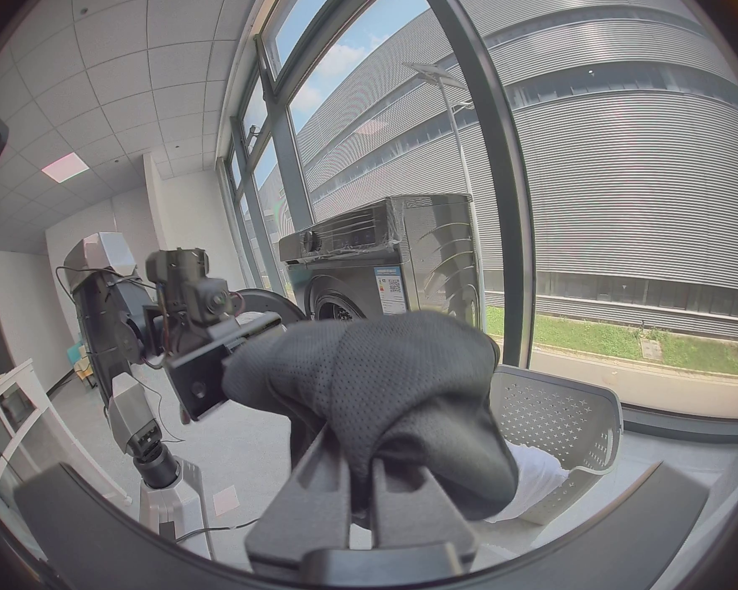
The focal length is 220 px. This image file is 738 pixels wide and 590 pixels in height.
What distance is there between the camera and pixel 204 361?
0.126 m

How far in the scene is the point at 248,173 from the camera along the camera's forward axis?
8.415 feet

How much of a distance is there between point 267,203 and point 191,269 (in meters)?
2.788

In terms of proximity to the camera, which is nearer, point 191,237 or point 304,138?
point 304,138

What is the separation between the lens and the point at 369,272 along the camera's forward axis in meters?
0.486

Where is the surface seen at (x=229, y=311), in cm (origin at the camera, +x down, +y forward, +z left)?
(1.4, 16.4, 11.8)

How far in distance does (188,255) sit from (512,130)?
87.9 cm

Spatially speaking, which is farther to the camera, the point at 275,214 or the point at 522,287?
the point at 275,214

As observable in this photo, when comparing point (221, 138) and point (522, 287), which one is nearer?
point (522, 287)

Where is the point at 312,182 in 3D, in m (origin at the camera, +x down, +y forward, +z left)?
(-0.899, 1.590, 0.442)

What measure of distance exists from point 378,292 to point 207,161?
4.851m

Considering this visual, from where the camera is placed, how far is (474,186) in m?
0.728

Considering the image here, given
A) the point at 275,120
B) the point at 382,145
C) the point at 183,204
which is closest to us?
the point at 382,145

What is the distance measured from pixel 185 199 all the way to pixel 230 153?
52.09 inches

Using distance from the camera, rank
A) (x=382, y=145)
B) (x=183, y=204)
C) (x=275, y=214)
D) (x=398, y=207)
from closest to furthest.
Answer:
(x=398, y=207) < (x=382, y=145) < (x=275, y=214) < (x=183, y=204)

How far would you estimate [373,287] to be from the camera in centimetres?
49.6

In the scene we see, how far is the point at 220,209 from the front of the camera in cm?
370.6

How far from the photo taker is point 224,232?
3809 mm

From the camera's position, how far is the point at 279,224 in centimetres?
235.5

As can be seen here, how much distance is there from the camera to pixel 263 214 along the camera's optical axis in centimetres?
270.2

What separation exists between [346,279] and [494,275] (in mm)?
566

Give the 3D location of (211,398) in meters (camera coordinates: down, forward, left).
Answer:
(0.073, 0.124, 0.110)

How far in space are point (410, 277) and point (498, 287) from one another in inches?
19.88
